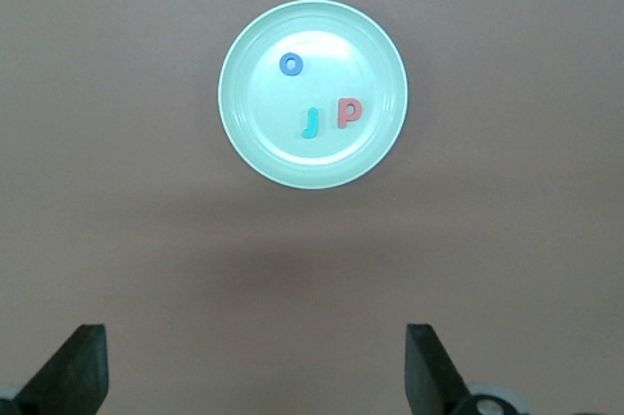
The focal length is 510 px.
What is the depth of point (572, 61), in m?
0.55
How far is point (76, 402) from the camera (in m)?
0.13
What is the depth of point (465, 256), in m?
0.57
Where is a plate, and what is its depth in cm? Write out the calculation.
Position in the image: (313, 82)
Endpoints: (218, 93), (406, 93)
Size in the image = 406 - 218 = 188 px
True size ≈ 19.7 cm
Distance = focal length * true size / size in the image = 510 * 19.7 / 188 = 53.4 cm
